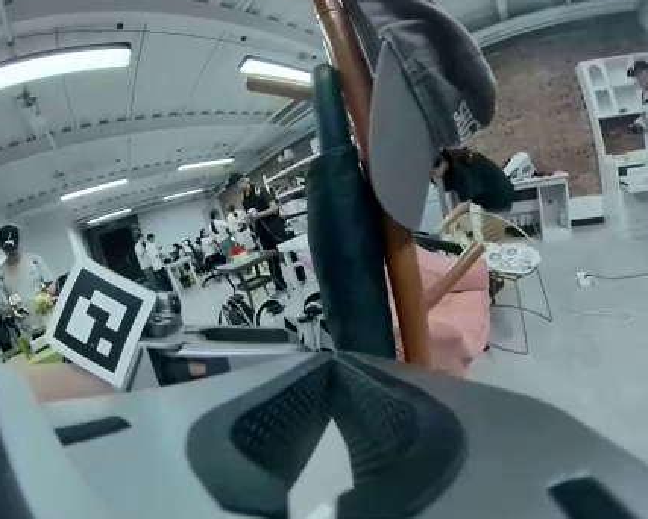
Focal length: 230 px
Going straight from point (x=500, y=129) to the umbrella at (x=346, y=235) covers 3.37 metres.
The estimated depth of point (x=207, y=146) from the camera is 3.86 metres.
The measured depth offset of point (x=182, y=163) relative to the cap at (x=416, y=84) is 3.81 metres.
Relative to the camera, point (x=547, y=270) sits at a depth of 1.49 metres.
